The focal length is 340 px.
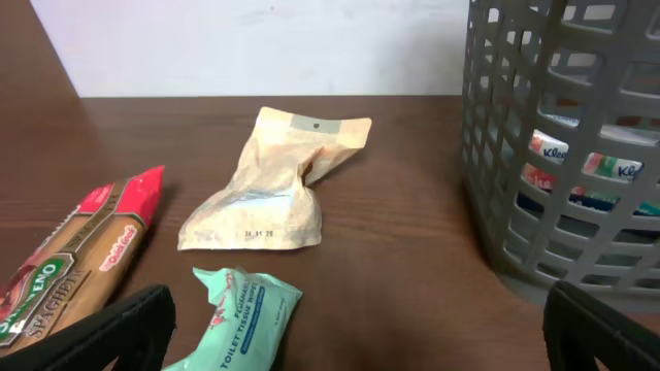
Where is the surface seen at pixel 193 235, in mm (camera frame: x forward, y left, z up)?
(313, 131, -46)

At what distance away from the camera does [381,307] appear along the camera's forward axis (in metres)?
0.27

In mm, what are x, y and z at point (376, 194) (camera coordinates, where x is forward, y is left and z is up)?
(385, -51, -9)

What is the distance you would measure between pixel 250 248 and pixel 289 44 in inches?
15.20

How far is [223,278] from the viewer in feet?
0.76

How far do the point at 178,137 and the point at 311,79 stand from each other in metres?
0.25

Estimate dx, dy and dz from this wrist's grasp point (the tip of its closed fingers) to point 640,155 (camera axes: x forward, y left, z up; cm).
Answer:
(5.9, -14.4, 4.8)

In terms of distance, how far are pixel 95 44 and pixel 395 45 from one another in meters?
0.53

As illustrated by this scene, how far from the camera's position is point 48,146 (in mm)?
504

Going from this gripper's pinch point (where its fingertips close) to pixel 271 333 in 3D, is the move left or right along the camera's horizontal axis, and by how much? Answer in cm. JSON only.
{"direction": "left", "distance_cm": 4.0}

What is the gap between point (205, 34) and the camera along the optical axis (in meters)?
0.57

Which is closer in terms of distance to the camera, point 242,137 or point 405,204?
point 405,204

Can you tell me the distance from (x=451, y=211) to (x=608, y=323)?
302mm

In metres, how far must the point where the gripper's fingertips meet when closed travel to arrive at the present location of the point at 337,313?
0.19

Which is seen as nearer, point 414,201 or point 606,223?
point 606,223

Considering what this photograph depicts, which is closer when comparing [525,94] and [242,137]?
[525,94]

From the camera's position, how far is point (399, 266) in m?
0.30

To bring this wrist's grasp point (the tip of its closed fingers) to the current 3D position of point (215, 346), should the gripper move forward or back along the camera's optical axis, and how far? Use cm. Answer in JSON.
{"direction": "forward", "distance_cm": 10.2}

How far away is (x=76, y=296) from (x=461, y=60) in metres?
0.59

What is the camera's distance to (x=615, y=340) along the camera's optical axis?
6.0cm

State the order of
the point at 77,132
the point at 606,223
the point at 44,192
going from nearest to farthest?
the point at 606,223, the point at 44,192, the point at 77,132

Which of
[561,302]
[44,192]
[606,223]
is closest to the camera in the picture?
[561,302]

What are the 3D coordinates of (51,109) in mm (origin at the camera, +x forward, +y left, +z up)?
(612, 521, 142)

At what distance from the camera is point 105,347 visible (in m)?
0.07

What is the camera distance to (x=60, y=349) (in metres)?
0.06

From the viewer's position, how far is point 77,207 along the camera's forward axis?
32.5 cm

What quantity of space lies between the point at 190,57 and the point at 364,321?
0.55 meters
